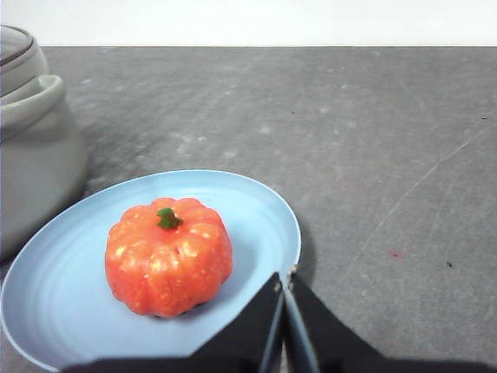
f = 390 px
Input: distance from camera to the pumpkin?
Output: Approx. 22.6cm.
Input: Give the depth of the plate relative to the camera.
Output: Approx. 27.2cm.
Input: gripper aperture needed for the pumpkin?
Output: Approx. 7.6cm.
